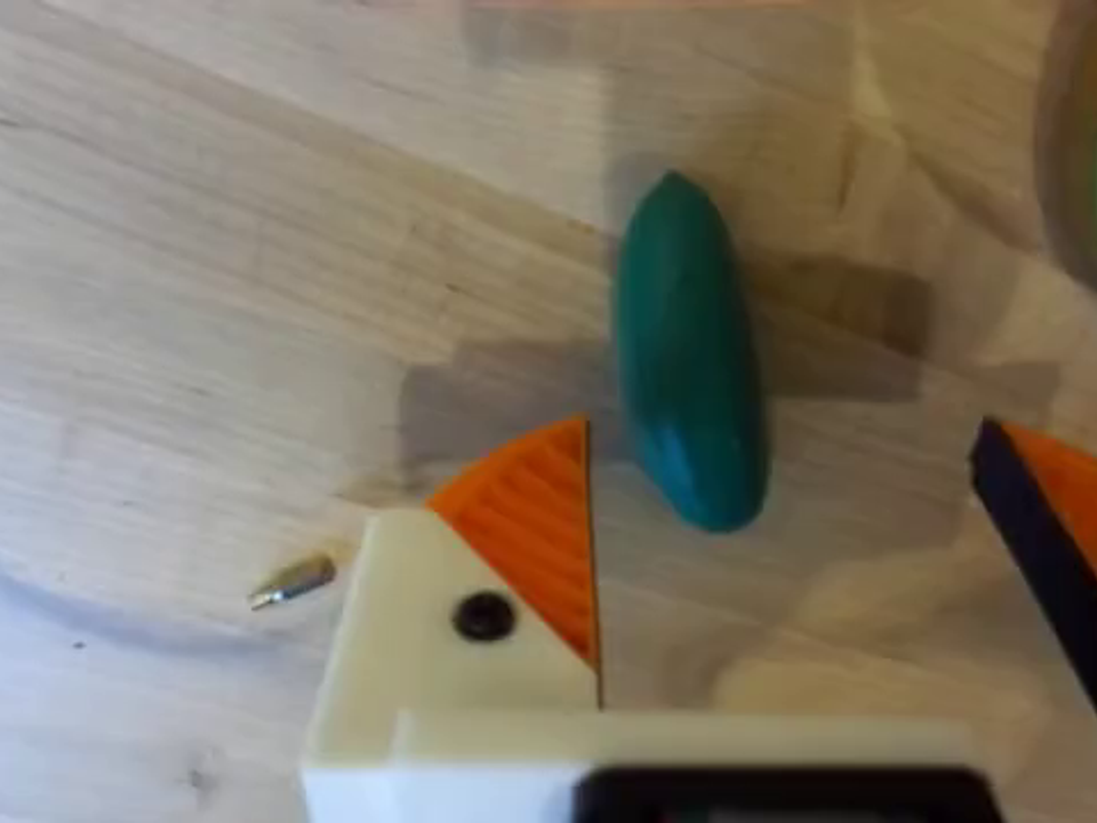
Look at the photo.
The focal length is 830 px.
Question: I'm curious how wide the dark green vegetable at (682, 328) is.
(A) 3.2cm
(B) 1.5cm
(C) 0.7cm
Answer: (A)

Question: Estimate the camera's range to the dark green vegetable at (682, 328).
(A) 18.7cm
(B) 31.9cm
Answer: (A)

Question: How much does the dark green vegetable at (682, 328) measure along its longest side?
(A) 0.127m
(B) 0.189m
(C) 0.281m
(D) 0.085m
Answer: (D)

